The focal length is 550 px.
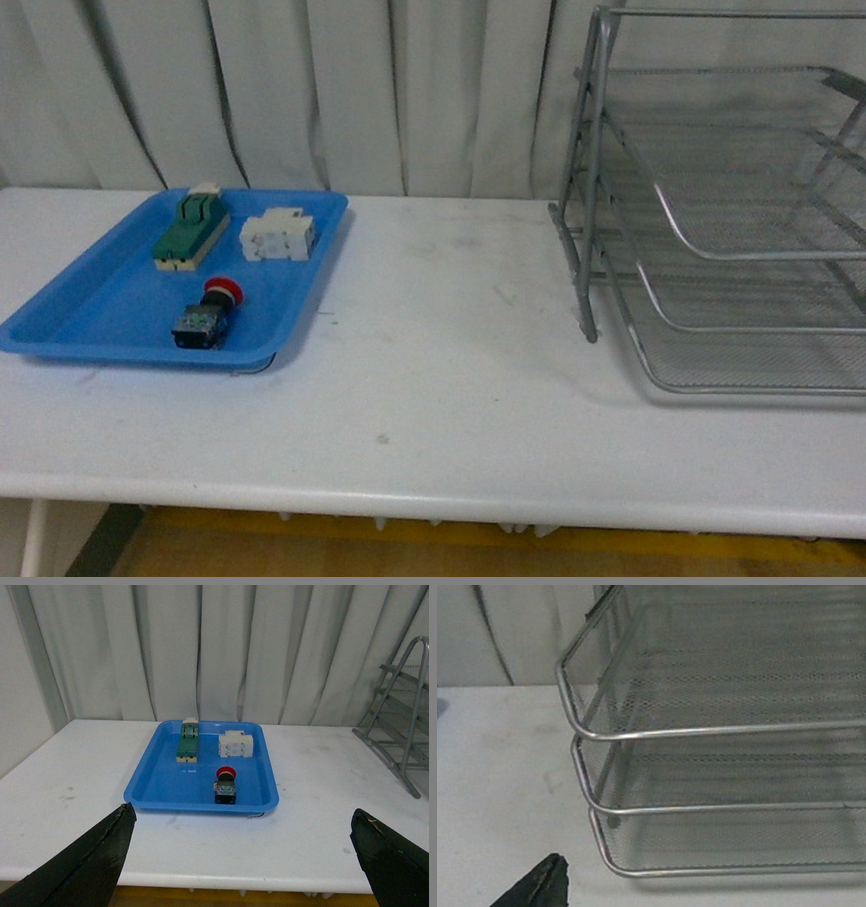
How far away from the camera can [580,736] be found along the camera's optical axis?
15.15 inches

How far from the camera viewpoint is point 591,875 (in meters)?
0.467

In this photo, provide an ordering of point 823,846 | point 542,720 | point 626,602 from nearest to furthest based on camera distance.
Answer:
point 823,846 → point 626,602 → point 542,720

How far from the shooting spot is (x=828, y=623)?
655 millimetres

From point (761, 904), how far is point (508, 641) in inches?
19.01

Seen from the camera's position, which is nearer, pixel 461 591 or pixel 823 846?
pixel 823 846

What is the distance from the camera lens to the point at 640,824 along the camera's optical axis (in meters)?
0.507

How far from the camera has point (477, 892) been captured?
470 millimetres

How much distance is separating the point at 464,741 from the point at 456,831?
16.5cm

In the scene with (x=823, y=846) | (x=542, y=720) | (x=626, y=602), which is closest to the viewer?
(x=823, y=846)

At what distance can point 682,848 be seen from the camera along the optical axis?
47.5cm

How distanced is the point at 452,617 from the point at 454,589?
0.129 ft

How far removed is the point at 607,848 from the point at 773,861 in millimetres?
139

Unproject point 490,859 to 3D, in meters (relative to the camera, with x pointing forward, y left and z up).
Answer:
(0.502, 0.137, -0.097)

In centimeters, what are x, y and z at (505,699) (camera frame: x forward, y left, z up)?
(75.4, 18.8, 6.1)

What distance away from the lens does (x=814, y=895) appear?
0.420m

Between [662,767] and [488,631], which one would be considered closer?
[662,767]

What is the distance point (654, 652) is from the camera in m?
0.671

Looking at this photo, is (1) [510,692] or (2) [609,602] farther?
(1) [510,692]

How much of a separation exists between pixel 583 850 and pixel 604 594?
22.4 cm

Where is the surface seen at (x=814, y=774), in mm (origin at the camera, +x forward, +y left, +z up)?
(535, -161, -28)

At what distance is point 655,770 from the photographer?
57.1 centimetres
